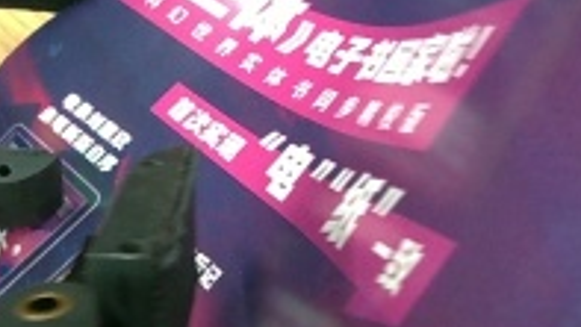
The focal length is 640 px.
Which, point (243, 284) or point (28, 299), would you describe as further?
point (243, 284)

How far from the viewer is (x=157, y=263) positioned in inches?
2.82

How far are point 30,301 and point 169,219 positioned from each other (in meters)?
0.019

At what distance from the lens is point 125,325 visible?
0.238 ft

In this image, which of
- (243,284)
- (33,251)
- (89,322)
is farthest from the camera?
(33,251)

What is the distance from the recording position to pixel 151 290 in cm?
7.2

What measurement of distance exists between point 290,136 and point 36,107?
8.0 cm

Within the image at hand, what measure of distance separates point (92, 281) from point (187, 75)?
0.092 m

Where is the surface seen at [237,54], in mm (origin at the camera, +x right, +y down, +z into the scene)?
(-13, -26, 154)

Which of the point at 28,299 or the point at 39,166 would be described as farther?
the point at 39,166

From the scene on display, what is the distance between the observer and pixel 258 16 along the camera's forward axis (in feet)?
0.517

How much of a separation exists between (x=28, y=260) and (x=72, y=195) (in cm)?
1.9

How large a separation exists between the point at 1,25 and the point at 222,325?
0.192m

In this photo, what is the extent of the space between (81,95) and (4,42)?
10.9cm

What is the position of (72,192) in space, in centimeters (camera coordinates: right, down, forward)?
(-5.3, 0.7, 15.4)

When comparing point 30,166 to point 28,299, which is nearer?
point 28,299

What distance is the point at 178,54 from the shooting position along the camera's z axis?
6.31 inches

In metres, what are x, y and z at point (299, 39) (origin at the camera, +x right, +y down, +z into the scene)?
(0.002, -0.028, 0.146)

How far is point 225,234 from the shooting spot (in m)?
0.131

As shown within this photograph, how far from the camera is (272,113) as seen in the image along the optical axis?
0.140 metres

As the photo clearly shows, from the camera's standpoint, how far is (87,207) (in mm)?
150

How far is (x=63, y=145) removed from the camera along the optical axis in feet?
0.529

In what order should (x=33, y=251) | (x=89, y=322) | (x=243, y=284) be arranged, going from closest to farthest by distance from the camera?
(x=89, y=322)
(x=243, y=284)
(x=33, y=251)
